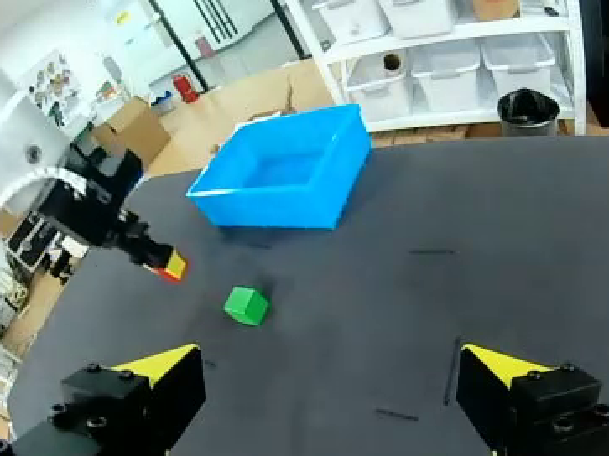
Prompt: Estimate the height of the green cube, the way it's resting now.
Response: roughly 2.7 centimeters

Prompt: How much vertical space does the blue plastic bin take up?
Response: roughly 7.2 centimeters

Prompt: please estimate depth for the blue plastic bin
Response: roughly 52.9 centimeters

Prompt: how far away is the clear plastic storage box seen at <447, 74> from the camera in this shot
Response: roughly 134.6 centimeters

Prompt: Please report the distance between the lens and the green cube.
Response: roughly 34.8 centimeters

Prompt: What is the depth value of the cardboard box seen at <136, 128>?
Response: roughly 293.3 centimeters

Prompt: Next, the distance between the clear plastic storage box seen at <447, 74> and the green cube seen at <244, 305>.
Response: roughly 133.8 centimeters

